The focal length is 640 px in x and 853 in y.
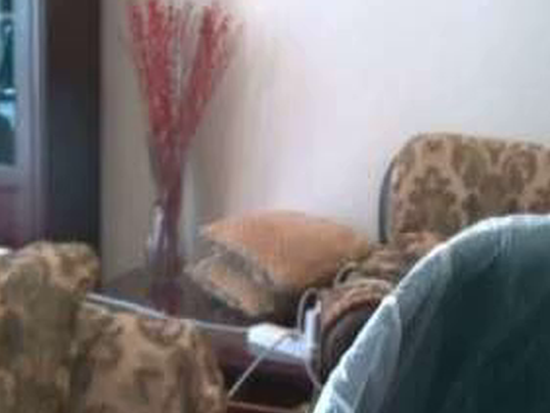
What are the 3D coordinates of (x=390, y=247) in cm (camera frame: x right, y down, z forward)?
(30.8, 8.2, 169.0)

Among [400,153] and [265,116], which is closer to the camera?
[400,153]

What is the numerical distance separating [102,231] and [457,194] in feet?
4.588

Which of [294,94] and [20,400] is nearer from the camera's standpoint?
[20,400]

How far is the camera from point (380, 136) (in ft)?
7.651

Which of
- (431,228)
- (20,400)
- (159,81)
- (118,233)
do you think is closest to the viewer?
(20,400)

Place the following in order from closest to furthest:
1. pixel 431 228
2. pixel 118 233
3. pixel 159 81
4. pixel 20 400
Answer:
pixel 20 400 → pixel 431 228 → pixel 159 81 → pixel 118 233

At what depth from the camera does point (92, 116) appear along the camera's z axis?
2510 mm

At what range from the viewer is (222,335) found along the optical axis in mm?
1747

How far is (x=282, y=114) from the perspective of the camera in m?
2.411

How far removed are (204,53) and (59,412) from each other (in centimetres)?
156.2

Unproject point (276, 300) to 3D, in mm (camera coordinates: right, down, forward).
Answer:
(8, 203, 1830)

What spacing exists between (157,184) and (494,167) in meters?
1.145

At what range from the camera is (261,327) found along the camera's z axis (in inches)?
68.10

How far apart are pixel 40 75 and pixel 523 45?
5.377 feet

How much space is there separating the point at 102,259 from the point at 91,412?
162.5 centimetres

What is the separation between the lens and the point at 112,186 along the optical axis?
2577mm

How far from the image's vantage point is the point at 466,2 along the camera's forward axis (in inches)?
88.87

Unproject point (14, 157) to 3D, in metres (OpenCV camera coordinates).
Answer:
(-0.891, -0.123, 2.215)

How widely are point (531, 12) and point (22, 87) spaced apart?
5.681ft

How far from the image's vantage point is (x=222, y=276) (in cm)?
202.4

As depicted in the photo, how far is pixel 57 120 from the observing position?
2.273 metres

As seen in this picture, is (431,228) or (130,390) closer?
(130,390)
